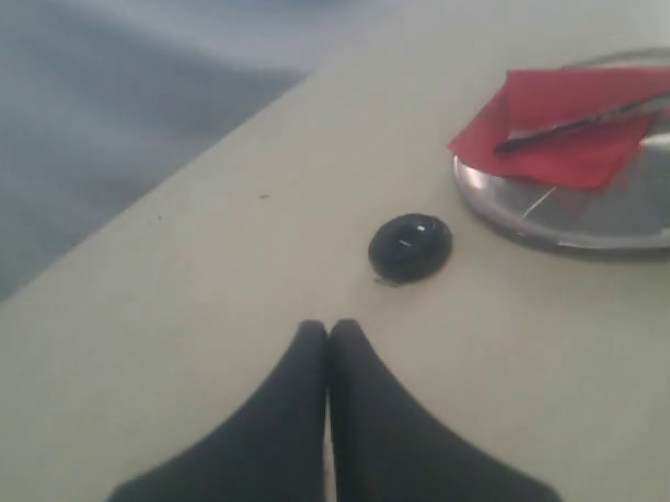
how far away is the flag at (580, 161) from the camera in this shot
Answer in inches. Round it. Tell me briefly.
The flag at (580, 161) appears at a camera distance of 17 in.
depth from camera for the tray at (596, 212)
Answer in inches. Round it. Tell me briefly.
The estimated depth of the tray at (596, 212) from the camera is 15 in.
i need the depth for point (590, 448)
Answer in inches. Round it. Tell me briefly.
From where the picture was taken, point (590, 448) is about 11 in away.
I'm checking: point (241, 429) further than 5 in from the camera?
no
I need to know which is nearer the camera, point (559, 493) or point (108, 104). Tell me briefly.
In the comparison between point (559, 493) and point (108, 104), the closer to the camera is point (559, 493).
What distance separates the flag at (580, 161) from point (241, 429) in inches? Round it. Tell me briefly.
The real-world distance between the flag at (580, 161) and point (241, 429) is approximately 17 in.
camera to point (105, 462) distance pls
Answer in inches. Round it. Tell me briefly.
The distance from the camera to point (105, 462) is 16 in.
